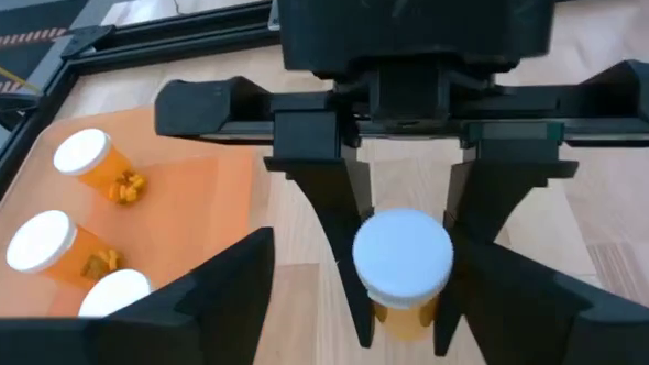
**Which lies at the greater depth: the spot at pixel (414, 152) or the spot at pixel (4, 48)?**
the spot at pixel (4, 48)

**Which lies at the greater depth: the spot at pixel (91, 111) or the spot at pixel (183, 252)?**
the spot at pixel (91, 111)

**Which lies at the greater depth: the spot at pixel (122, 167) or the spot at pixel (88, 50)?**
the spot at pixel (88, 50)

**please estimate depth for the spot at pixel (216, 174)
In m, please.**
0.338 metres

